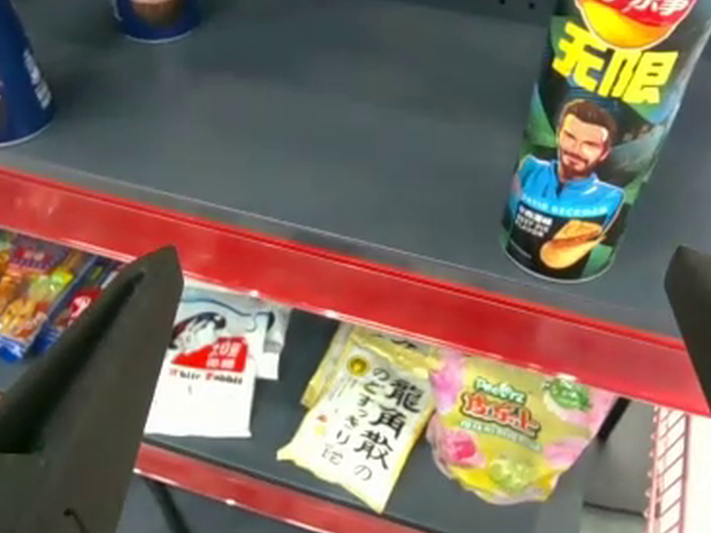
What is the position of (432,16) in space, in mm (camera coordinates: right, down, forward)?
(66, -212, 544)

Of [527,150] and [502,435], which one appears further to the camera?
[502,435]

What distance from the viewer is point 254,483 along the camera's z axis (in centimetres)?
70.6

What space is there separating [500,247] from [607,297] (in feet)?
0.202

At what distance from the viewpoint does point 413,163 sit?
1.317 feet

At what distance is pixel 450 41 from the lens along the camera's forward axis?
0.515 metres

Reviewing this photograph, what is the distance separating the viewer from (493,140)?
1.380ft

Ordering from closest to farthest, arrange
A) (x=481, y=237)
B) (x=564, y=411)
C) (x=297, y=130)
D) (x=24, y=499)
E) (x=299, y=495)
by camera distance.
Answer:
(x=24, y=499)
(x=481, y=237)
(x=297, y=130)
(x=564, y=411)
(x=299, y=495)

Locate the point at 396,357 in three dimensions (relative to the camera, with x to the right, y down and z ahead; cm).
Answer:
(4.9, 11.2, 77.1)

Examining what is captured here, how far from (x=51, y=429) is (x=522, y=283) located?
0.899 feet

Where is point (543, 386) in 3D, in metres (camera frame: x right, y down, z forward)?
(0.174, 0.112, 0.580)

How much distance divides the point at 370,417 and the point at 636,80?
55.9 centimetres

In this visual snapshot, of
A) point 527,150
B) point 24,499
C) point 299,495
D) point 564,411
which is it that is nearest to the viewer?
point 24,499

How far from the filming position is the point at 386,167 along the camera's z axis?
398mm

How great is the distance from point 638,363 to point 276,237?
0.671ft

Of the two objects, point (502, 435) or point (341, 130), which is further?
point (502, 435)

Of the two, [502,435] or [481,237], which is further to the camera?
[502,435]

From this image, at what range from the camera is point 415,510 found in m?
0.682

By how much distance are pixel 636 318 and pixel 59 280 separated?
0.754 meters

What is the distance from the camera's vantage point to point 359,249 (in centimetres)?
34.8

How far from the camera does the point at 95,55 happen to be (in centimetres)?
49.8

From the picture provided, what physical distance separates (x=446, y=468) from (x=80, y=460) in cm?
66.3

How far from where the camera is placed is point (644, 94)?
0.777 feet
